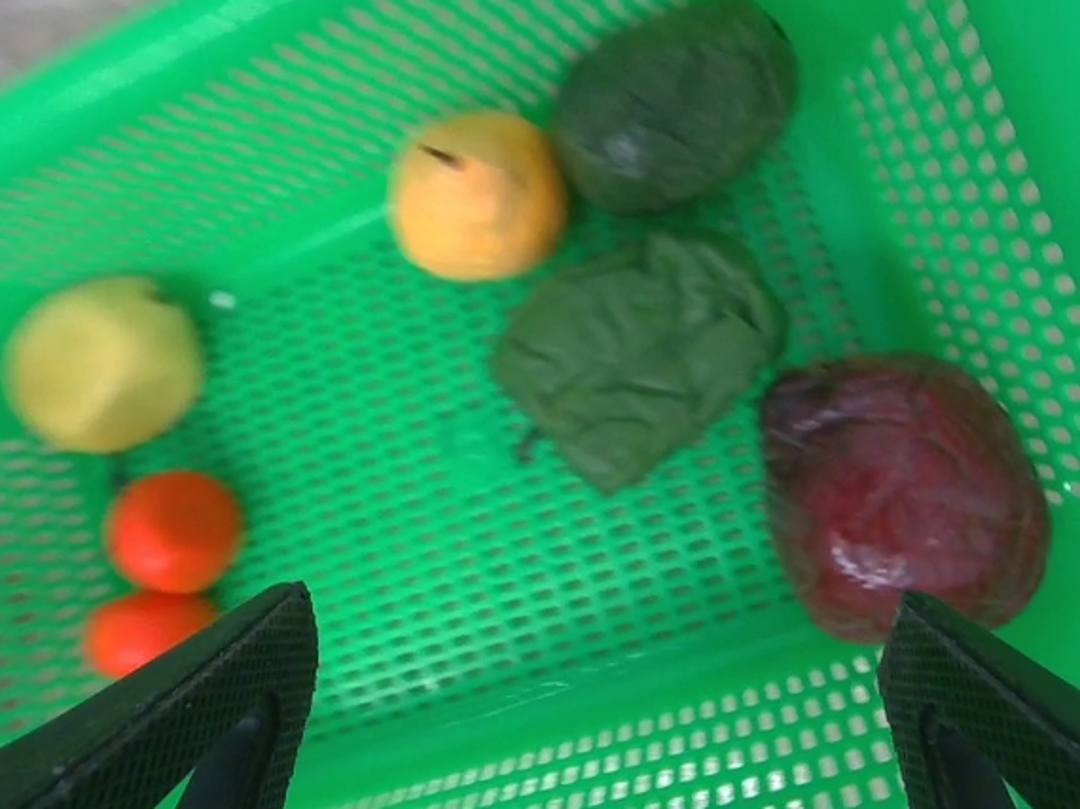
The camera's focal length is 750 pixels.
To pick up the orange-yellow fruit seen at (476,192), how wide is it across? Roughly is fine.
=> Around 5 cm.
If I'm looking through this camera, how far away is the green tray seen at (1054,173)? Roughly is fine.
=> Around 16 cm.
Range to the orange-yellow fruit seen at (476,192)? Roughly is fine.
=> Around 21 cm.
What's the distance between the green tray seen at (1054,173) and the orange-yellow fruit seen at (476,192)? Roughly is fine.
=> Around 14 cm.
